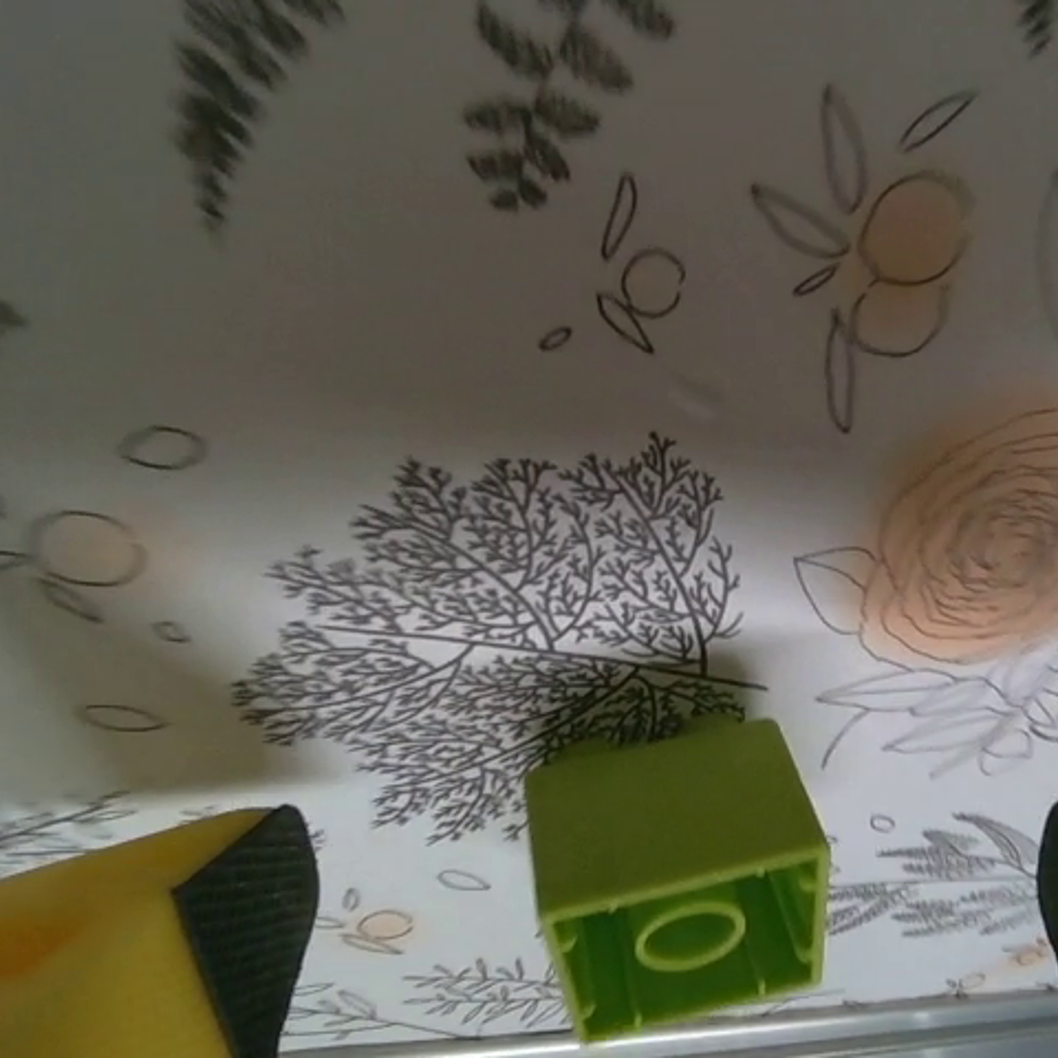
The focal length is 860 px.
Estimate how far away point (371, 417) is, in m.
0.08
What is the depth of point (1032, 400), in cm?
9.2
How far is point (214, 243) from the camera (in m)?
0.07
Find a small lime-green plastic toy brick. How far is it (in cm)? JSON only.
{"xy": [679, 860], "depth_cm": 9.1}
